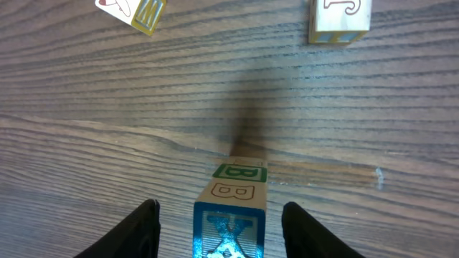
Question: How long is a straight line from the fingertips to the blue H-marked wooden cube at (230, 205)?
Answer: 0.5 cm

